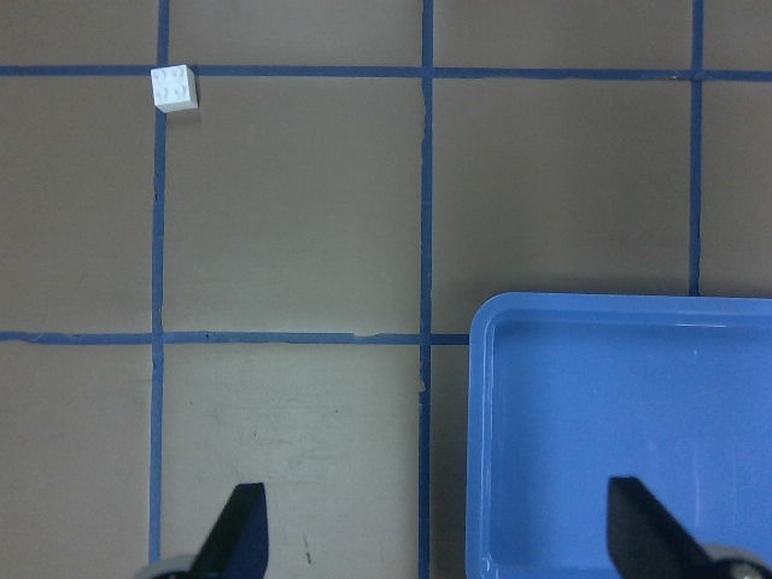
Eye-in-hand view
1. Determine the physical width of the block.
1.3 in.
